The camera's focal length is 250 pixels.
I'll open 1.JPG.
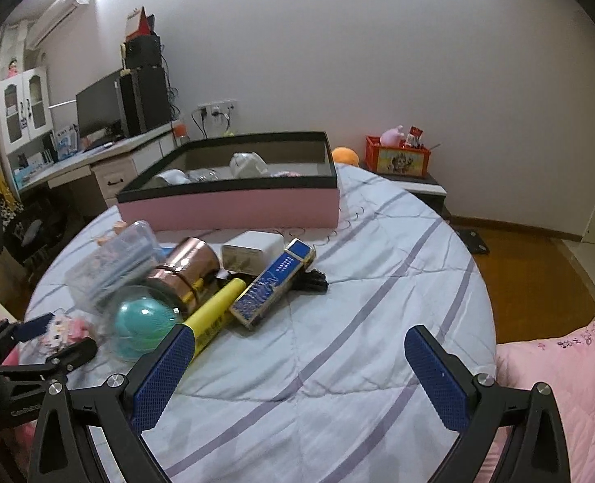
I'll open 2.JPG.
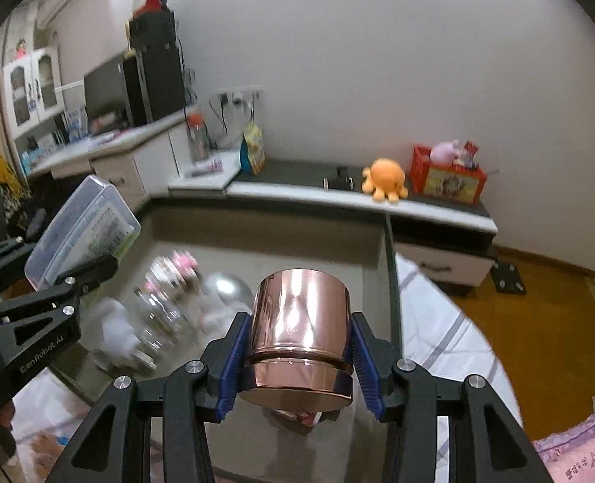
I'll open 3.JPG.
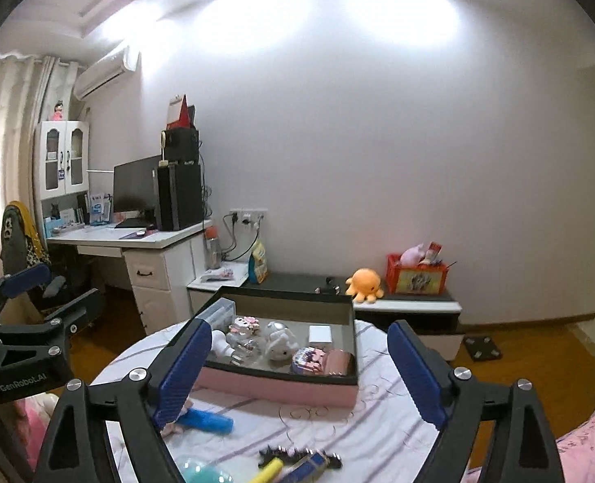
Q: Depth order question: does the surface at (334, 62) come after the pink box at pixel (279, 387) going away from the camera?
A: yes
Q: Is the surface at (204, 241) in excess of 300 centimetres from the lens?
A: no
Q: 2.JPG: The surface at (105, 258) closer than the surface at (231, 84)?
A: yes
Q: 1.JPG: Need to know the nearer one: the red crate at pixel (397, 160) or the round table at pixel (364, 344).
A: the round table
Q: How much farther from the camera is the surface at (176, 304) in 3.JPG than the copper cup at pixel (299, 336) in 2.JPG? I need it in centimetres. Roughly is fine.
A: 109 centimetres
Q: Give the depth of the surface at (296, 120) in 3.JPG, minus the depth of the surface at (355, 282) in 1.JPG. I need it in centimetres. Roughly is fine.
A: 113 centimetres
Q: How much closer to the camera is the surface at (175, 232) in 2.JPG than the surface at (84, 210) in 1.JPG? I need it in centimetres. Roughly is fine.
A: 151 centimetres
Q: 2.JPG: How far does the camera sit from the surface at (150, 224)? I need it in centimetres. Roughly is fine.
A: approximately 27 centimetres
